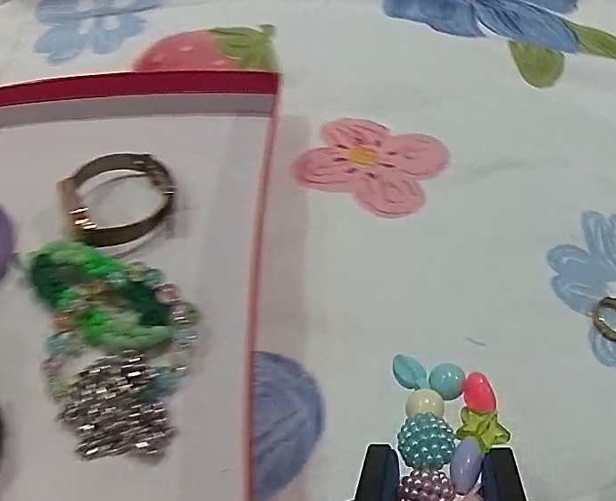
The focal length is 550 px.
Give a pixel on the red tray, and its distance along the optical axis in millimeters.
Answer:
(211,308), 226 millimeters

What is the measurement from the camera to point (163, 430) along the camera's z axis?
18.6 cm

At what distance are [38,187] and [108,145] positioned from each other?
0.05 m

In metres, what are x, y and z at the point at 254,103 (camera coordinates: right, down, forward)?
(-0.034, -0.087, 0.318)

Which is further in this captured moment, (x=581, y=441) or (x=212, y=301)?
(x=212, y=301)

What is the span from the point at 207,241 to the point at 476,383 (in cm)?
15.7

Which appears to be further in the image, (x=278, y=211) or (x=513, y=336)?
(x=278, y=211)

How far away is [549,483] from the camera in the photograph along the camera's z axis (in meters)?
0.17

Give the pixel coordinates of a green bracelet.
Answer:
(98,291)

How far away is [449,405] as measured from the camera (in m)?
0.13

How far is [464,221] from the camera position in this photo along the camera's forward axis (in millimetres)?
269

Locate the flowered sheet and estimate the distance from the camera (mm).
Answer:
(482, 237), 263 mm

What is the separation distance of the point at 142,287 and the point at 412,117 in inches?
7.50

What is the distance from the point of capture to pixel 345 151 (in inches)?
11.87

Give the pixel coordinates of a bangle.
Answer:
(120, 202)

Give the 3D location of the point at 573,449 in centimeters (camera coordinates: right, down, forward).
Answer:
(10.1, 7.6, 18.4)

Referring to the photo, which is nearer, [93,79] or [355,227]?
[355,227]

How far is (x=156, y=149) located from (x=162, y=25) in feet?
0.44

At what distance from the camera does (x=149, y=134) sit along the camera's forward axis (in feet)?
1.01

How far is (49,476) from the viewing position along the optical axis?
174mm

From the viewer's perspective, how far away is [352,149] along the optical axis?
0.30 meters
